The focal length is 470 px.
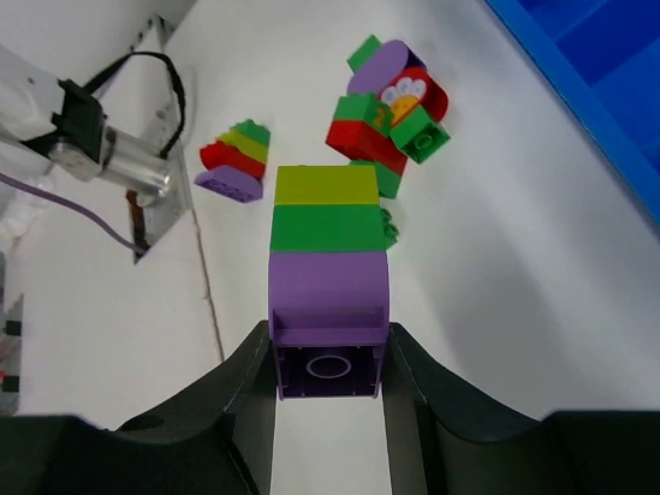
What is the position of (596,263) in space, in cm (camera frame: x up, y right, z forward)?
(-0.9, 15.6, 27.2)

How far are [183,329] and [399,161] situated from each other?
0.308 metres

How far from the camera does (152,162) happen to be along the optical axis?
24.00 inches

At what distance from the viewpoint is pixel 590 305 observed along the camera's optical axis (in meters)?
0.268

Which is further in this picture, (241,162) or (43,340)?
(43,340)

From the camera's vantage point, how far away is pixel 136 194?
662 millimetres

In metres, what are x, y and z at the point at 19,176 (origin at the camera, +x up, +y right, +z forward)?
(0.151, -0.655, 1.009)

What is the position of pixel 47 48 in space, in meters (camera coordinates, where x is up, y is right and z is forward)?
(0.339, -0.481, 0.821)

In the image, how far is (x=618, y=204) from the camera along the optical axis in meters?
0.272

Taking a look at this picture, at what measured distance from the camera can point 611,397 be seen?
0.817ft

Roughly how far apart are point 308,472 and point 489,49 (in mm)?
357

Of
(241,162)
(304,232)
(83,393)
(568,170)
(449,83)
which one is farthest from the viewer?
(83,393)

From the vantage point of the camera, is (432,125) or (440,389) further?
(432,125)

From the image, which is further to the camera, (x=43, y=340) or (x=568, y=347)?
(x=43, y=340)

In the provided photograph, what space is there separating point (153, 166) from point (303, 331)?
1.786 ft

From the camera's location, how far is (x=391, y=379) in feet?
0.389

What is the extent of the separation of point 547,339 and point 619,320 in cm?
4.0

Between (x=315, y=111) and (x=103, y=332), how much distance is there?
1.391 feet

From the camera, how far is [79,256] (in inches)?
30.28

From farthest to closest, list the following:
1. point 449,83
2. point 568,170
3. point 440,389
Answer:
point 449,83 → point 568,170 → point 440,389

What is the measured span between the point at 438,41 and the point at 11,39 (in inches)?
29.51

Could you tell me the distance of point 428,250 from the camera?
13.77 inches

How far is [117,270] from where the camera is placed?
66.6 cm
